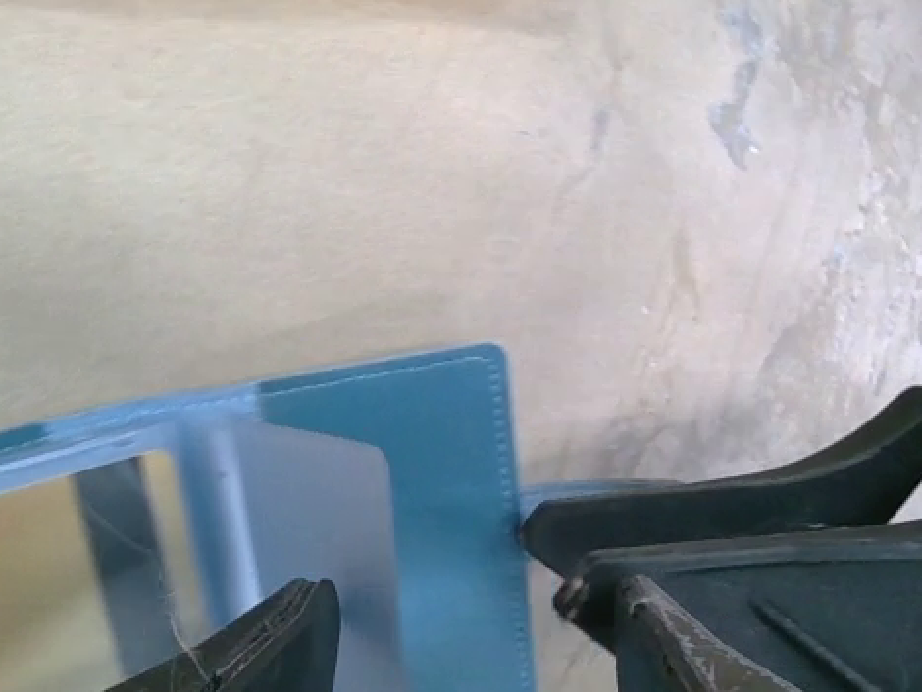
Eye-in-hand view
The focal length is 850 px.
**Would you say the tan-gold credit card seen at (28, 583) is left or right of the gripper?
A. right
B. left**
B

